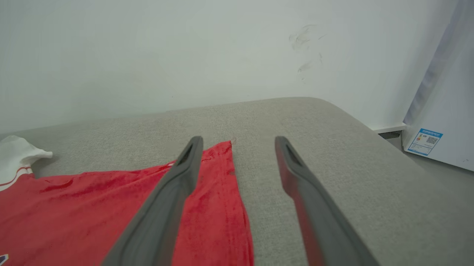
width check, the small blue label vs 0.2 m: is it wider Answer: No.
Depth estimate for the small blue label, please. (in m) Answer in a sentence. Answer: The small blue label sits 0.670 m from the camera.
